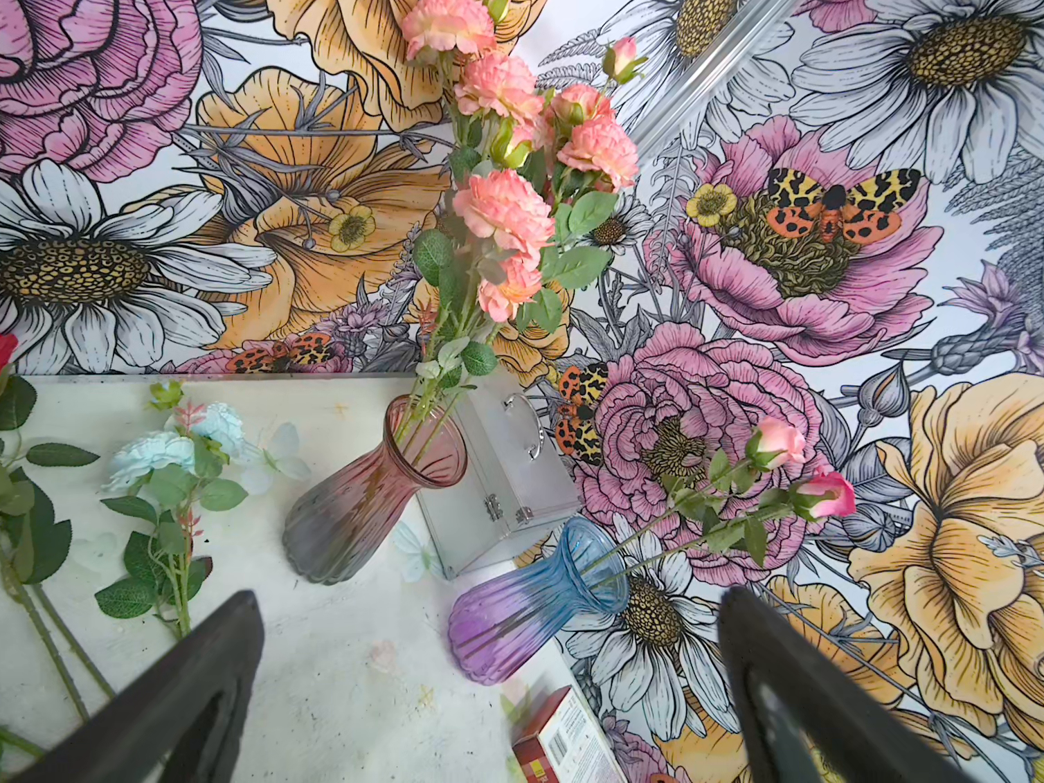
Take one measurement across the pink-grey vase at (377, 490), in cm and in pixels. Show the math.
True span ≈ 23.3 cm
Edges: (299, 573), (447, 418)
Apparent span = √((447 - 299)² + (573 - 418)²) = 214 px
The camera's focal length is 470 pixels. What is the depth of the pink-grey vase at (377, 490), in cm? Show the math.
Distance = focal length × true span / apparent span = 470 × 23.3 / 214 = 51.2 cm
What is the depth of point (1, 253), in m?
0.372
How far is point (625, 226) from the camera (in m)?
0.751
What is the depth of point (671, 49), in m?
0.619
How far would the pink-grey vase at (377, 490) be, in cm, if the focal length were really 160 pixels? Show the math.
Distance = focal length × true span / apparent span = 160 × 23.3 / 214 = 17.4 cm
